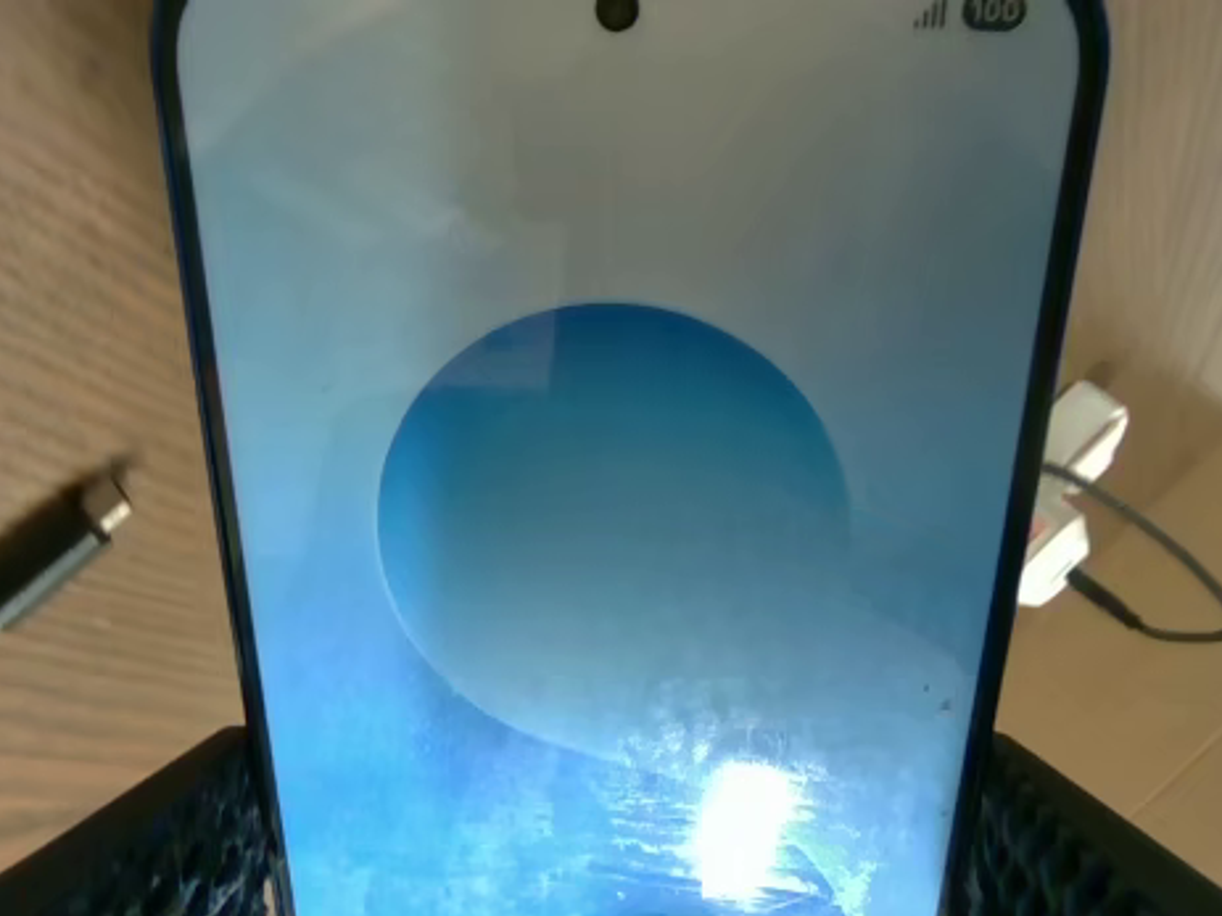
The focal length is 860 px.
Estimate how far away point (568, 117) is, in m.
0.068
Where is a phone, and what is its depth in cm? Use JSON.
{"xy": [626, 254], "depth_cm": 7.1}
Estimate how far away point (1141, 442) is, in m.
0.613
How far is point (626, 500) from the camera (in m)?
0.078
